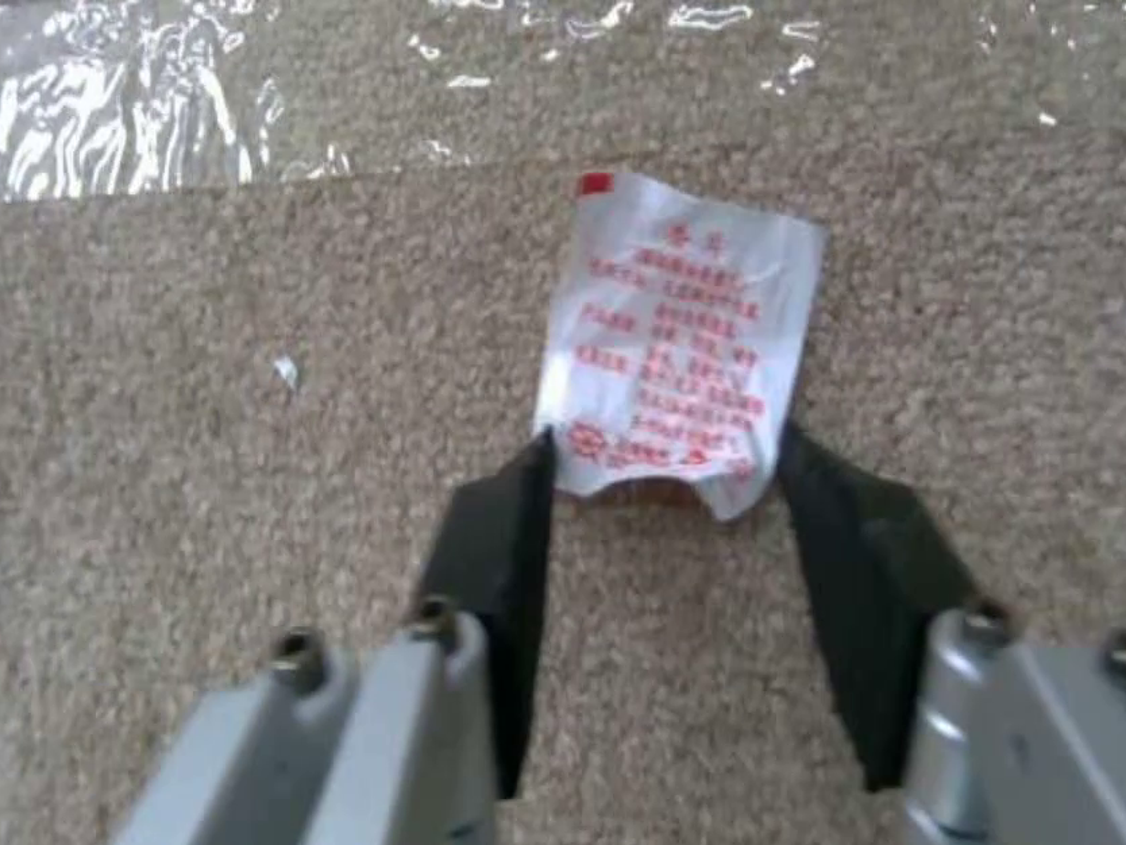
To fit around the paper, the fingers should spread 1.9 inches.
The z-distance from the camera to the paper is 5.2 inches.
